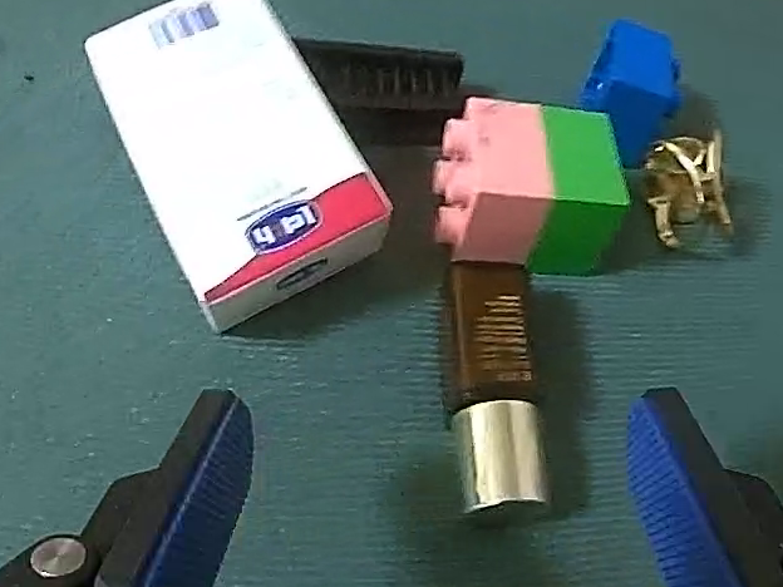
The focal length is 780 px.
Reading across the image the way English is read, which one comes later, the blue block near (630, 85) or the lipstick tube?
the blue block
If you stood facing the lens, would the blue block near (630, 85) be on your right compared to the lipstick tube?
no
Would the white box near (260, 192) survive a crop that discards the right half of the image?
yes
